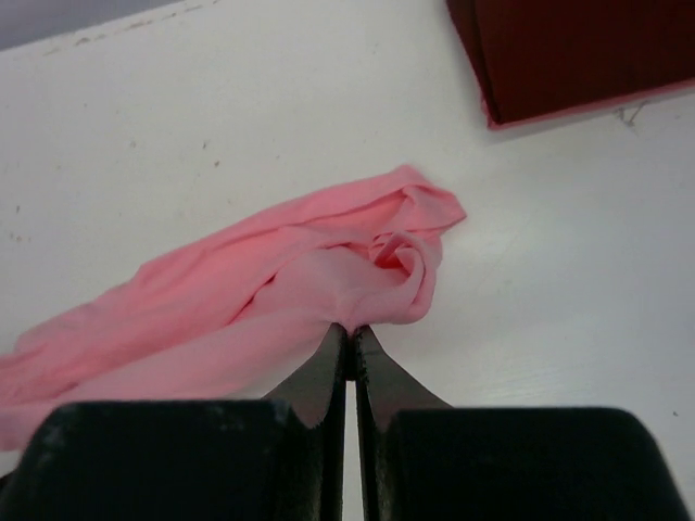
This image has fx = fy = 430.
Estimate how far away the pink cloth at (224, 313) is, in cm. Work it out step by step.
True size ~ 15.3 cm
Edges: (197, 242), (251, 380)
Size in the image = sqrt((251 - 197)**2 + (380 - 242)**2) = 148 px
Distance from the camera = focal length * true size / size in the image = 430 * 15.3 / 148 = 44.5 cm
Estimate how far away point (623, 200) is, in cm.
42.4
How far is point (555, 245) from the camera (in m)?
0.43
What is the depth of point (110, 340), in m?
0.43
